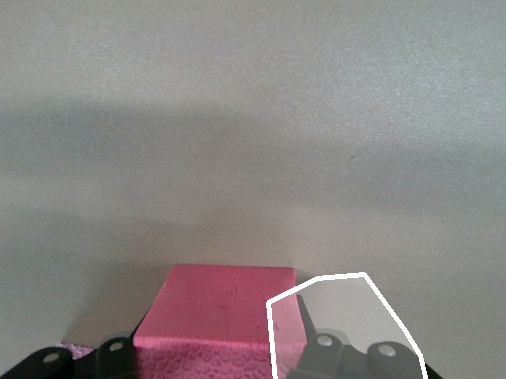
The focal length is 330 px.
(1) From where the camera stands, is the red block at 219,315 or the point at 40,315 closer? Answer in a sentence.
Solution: In the comparison between the red block at 219,315 and the point at 40,315, the closer to the camera is the red block at 219,315.
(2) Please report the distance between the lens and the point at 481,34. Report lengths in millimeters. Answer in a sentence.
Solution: The point at 481,34 lies at roughly 139mm from the camera.
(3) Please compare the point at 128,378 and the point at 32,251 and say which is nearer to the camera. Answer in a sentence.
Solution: From the camera's viewpoint, the closer of the point at 128,378 and the point at 32,251 is the point at 128,378.
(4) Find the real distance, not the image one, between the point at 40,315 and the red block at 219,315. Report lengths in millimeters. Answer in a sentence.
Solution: The real-world distance between the point at 40,315 and the red block at 219,315 is approximately 115mm.
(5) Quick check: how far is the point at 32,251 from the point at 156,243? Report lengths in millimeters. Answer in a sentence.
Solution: Taking depth into account, the point at 32,251 and the point at 156,243 are 65mm apart.
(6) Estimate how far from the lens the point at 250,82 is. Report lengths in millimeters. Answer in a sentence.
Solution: The point at 250,82 lies at roughly 146mm from the camera.
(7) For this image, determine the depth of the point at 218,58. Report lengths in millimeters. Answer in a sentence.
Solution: The range from the camera to the point at 218,58 is 144mm.
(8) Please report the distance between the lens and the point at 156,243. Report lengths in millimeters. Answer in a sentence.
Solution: From the viewpoint of this photo, the point at 156,243 is 163mm away.
